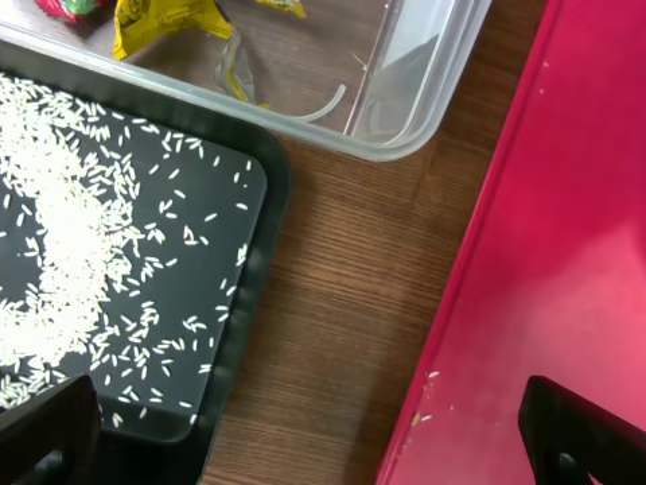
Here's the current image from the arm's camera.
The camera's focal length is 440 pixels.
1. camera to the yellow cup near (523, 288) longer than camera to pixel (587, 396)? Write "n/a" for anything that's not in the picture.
n/a
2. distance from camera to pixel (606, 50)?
approx. 248 millimetres
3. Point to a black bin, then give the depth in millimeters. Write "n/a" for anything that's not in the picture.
(265, 231), 229 millimetres
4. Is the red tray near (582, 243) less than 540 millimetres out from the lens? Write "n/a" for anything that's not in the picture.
yes
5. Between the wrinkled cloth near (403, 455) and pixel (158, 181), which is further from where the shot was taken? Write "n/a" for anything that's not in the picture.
n/a
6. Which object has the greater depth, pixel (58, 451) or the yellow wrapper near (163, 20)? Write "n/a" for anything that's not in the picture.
the yellow wrapper near (163, 20)
